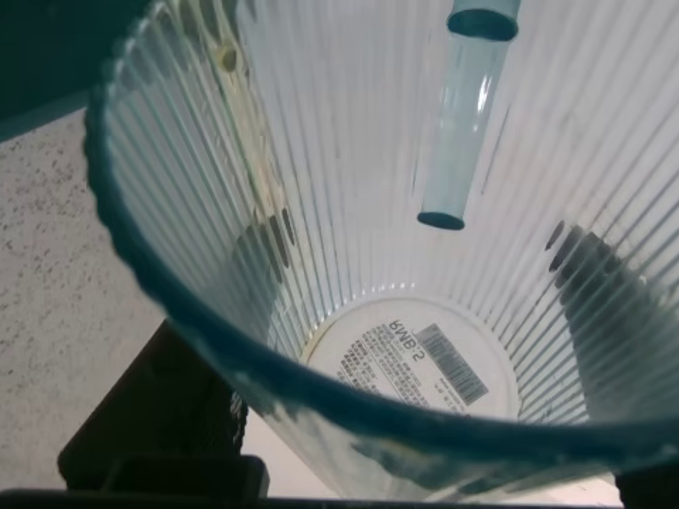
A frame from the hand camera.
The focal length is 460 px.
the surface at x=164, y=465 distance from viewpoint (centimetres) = 6.5
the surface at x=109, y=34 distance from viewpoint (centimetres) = 12.8
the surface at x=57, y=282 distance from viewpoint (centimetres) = 28.6
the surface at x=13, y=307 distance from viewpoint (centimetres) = 26.3
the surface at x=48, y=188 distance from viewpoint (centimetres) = 24.4
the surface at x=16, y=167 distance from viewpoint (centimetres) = 21.9
